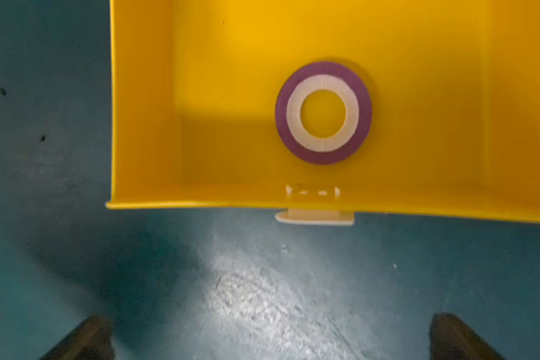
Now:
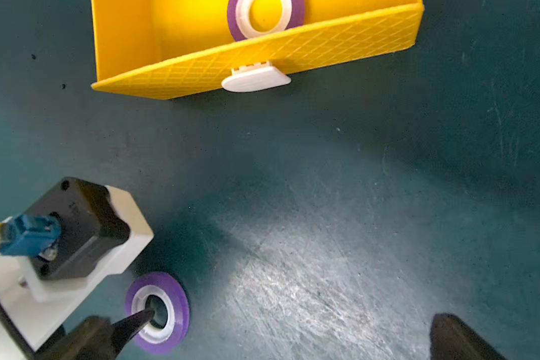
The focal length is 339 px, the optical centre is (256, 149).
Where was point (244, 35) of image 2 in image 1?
[295, 140]
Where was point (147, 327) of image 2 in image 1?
out of view
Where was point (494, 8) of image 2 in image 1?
out of view
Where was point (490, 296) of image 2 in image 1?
out of view
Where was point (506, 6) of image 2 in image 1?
out of view
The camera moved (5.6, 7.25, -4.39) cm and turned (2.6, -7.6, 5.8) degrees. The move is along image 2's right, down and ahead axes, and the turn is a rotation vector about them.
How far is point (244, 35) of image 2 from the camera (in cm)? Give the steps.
Same point in image 1: (295, 140)
Lens distortion: small, but non-square pixels can throw off triangulation
Depth by eye: about 23.6 cm
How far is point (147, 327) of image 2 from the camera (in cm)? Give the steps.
Same point in image 1: out of view, so can't triangulate
Depth by eye: about 25.9 cm
